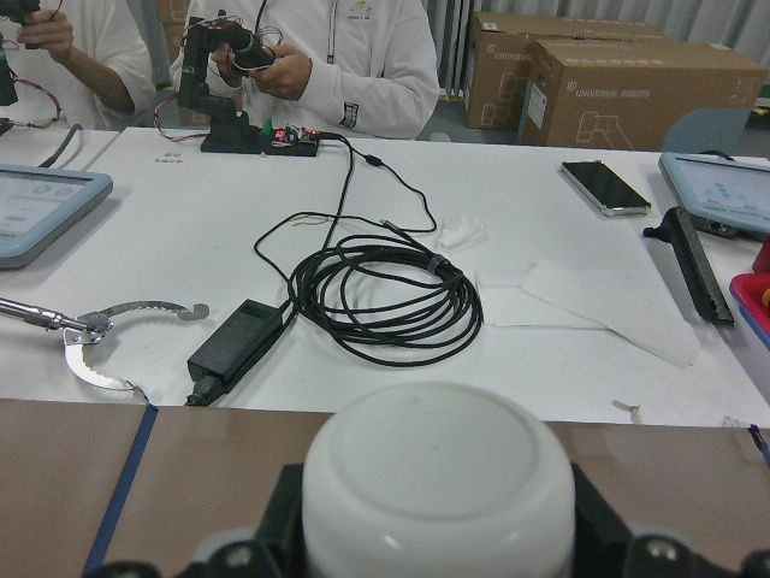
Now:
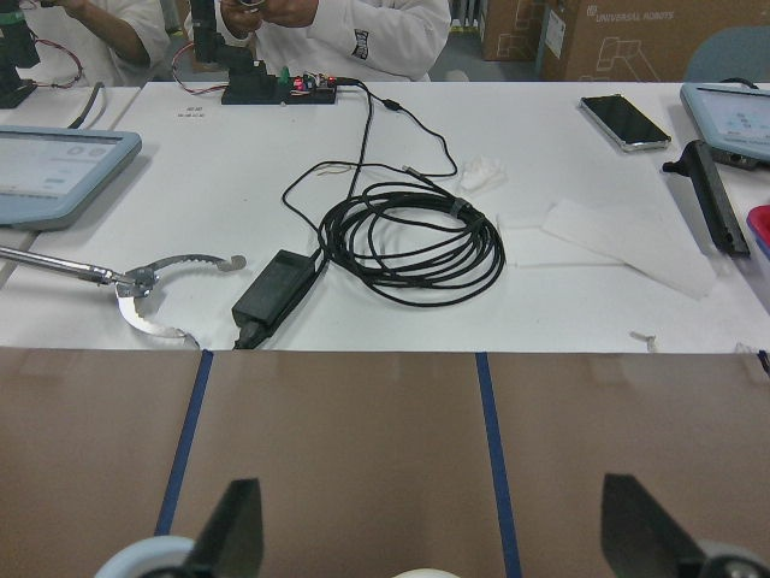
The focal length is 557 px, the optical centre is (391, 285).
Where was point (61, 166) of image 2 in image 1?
[24, 204]
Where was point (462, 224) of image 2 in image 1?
[439, 280]
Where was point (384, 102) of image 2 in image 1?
[365, 158]
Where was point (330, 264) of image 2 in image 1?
[299, 317]
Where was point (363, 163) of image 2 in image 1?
[341, 215]
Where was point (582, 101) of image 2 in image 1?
[563, 166]
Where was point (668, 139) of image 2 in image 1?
[648, 205]
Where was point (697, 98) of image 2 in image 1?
[676, 166]
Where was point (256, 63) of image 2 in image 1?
[239, 113]
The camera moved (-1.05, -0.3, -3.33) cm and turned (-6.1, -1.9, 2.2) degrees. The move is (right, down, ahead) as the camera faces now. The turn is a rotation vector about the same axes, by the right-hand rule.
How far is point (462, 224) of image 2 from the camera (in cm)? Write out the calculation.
In image 1: (439, 280)
Lens distortion: small
With the camera's turn undone = (439, 280) rotated by (6.1, 1.9, -2.2) degrees = (457, 218)
Disparity in y = 218 − 224 = -6 px, too small to triangulate
Depth ≈ 72.6 cm
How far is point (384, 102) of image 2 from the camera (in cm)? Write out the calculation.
In image 1: (365, 158)
Lens distortion: small
With the camera's turn undone = (365, 158) rotated by (6.1, 1.9, -2.2) degrees = (377, 95)
Disparity in x = 377 − 384 = -7 px, too small to triangulate
Depth ≈ 95.3 cm
